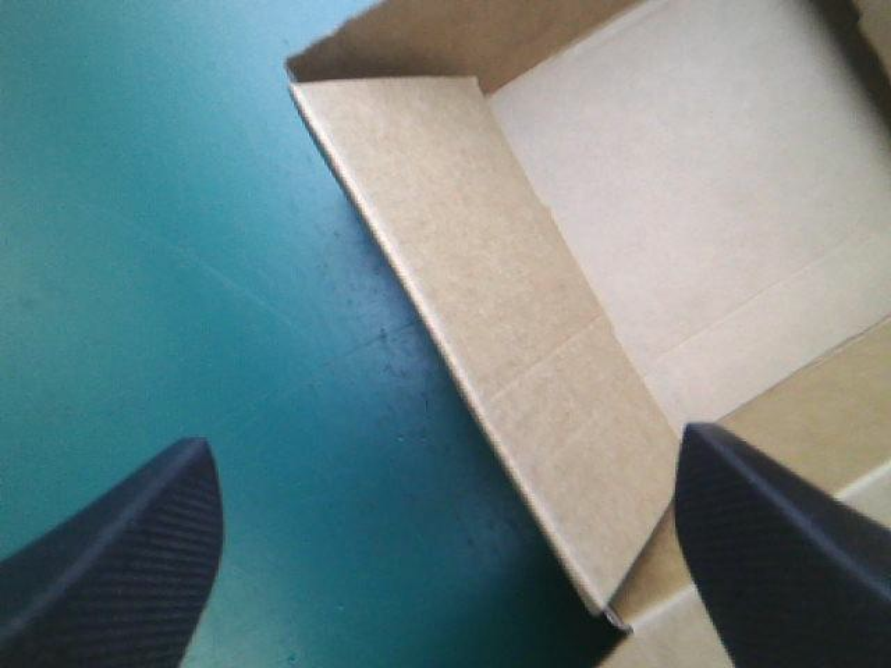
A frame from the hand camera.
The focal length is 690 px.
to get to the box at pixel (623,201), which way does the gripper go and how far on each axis 8.2 cm to the right, 0.4 cm up and 20.4 cm forward
